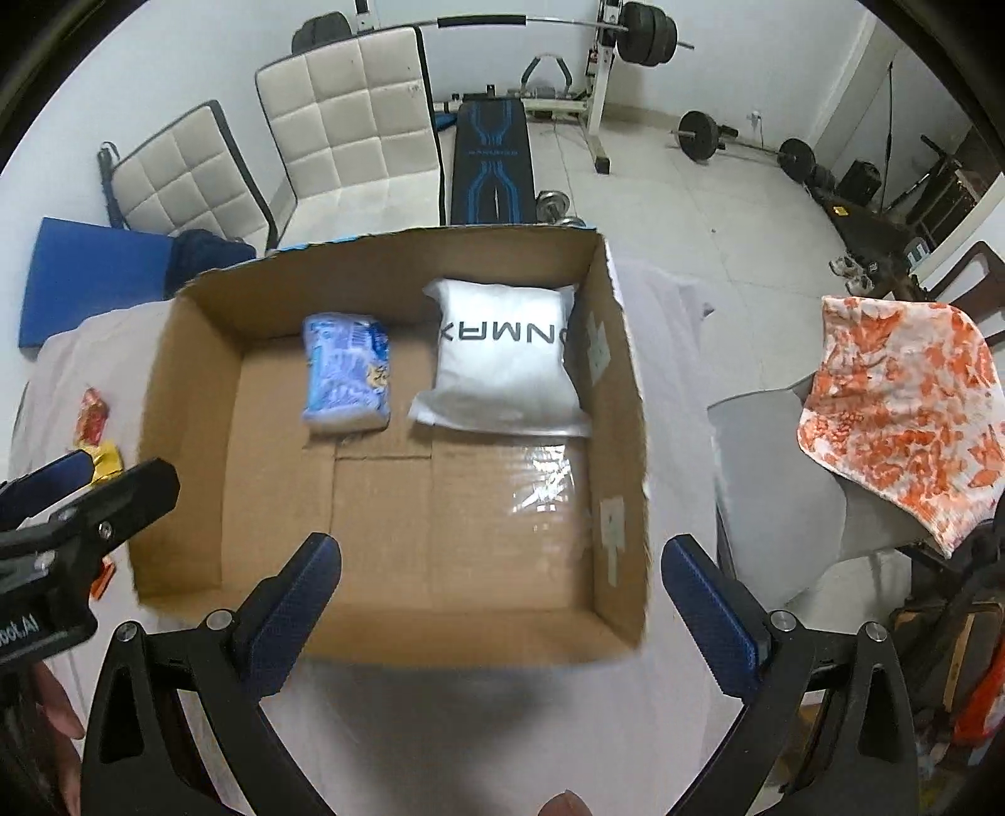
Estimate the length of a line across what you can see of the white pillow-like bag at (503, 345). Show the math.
Real size ≈ 10.4 cm
Edges: (499, 434), (506, 286)
Size in pixels = √((506 - 499)² + (434 - 286)²) = 148 px
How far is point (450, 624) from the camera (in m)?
0.23
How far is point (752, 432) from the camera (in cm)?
60.2
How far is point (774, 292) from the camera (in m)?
1.22
